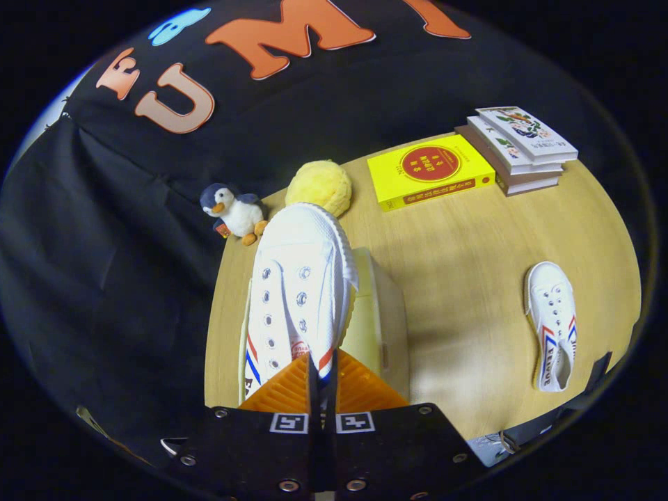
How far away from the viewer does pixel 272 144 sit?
684mm

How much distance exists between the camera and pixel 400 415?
61 millimetres

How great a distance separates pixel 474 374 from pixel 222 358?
56.2cm

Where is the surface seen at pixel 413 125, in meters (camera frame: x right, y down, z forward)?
(0.244, -0.433, 0.563)

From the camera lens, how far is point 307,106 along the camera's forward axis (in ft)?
1.79

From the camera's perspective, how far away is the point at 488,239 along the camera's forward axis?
13.84 inches

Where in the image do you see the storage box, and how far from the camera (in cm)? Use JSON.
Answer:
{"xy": [381, 313], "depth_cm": 22.0}

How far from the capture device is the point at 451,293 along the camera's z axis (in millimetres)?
337

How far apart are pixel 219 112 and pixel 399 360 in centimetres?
87.2

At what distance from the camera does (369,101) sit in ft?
1.68

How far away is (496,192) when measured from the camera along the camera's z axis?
0.39 metres

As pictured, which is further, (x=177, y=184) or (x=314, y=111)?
(x=177, y=184)

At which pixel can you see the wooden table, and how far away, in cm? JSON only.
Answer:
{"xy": [468, 278], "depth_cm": 33.6}

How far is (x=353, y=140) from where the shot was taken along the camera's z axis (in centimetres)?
65.1

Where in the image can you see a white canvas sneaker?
(297,292)

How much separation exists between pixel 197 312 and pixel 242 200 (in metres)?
0.67

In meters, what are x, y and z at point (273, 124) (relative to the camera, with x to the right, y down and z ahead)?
(-0.185, -0.465, 0.611)

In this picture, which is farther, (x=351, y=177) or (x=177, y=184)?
(x=177, y=184)

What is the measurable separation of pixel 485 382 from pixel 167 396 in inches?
41.94
